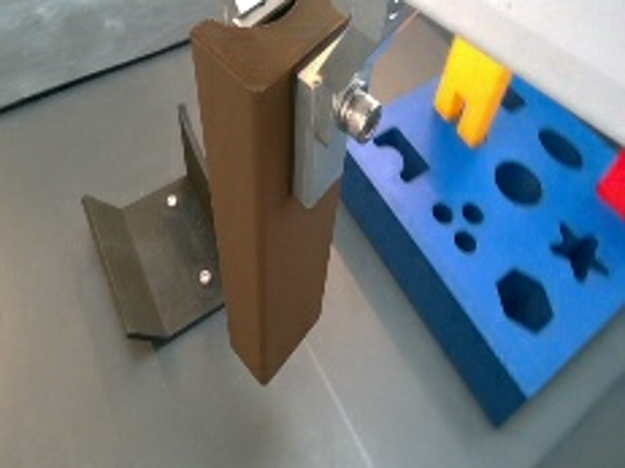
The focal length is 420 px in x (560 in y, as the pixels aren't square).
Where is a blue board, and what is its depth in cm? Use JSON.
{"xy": [507, 247], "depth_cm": 34.7}
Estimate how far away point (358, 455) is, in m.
0.32
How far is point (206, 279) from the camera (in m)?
0.37
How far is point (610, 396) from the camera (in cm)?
33.8
